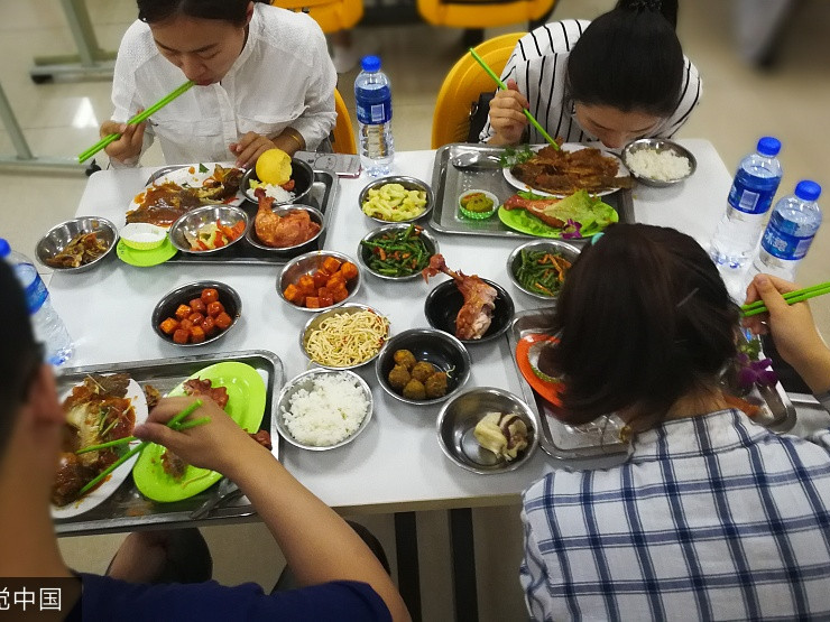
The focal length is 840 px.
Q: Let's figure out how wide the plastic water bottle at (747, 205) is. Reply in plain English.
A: I'd estimate 5.9 centimeters.
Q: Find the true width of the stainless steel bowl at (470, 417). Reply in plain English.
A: Around 11.7 centimeters, I'd say.
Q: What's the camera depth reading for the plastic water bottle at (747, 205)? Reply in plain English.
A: I'd estimate 115.2 centimeters.
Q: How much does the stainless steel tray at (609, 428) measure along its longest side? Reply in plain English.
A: Approximately 30.9 centimeters.
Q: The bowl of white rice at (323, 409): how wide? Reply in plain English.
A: I'd put it at 11.8 centimeters.
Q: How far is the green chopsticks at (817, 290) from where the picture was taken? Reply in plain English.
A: Estimated at 97.8 centimeters.
